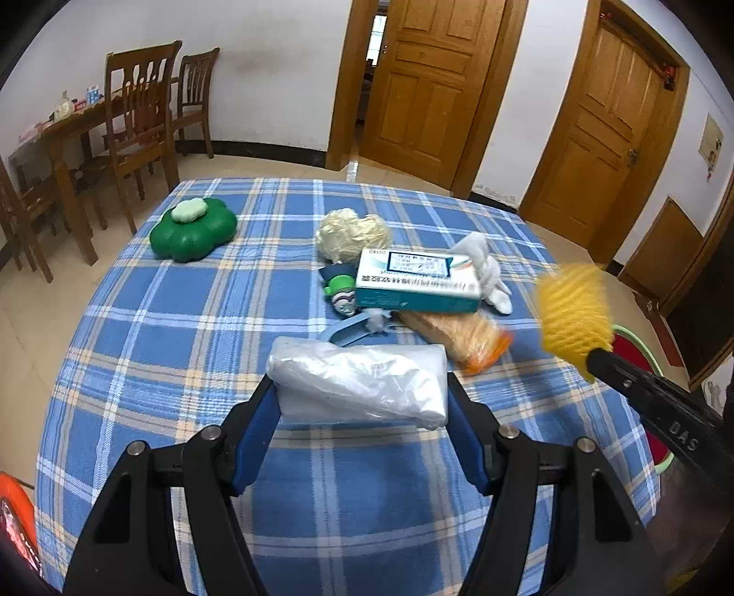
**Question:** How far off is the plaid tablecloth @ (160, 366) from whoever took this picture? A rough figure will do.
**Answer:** 16 cm.

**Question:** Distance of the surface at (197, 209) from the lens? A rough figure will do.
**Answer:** 23 cm.

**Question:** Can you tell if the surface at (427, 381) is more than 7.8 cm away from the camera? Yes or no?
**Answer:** Yes.

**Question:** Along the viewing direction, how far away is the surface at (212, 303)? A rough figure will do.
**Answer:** 21 cm.

